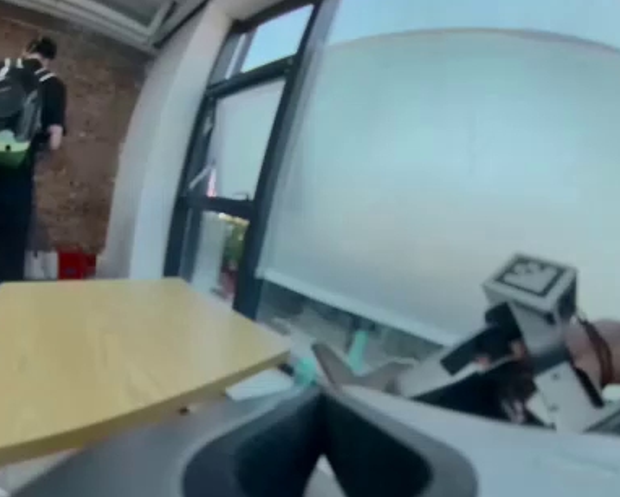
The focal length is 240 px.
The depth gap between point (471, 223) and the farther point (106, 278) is 140.1 centimeters.
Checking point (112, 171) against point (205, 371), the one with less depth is point (205, 371).
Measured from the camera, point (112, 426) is 23.3 centimeters away.
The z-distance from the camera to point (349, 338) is 102.6 centimeters.
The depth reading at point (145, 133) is 170.0 centimeters.
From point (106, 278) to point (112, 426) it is 267.5 centimeters.
